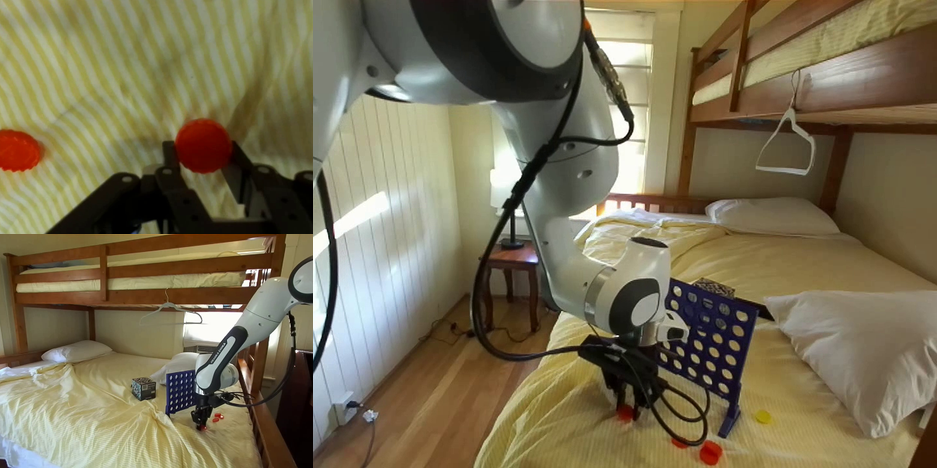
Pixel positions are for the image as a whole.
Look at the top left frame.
* **depth to the yellow striped cover near x=90, y=56:** 14.5 cm.
* **depth to the orange chip near x=204, y=144:** 15.2 cm.
* **depth to the point at x=60, y=138:** 16.3 cm.
* **depth to the point at x=93, y=188:** 17.6 cm.
* **depth to the point at x=62, y=101:** 15.3 cm.
* **depth to the point at x=304, y=33:** 14.4 cm.
* **depth reading for the point at x=141, y=222:** 12.0 cm.
* **depth of the point at x=307, y=41:** 14.5 cm.
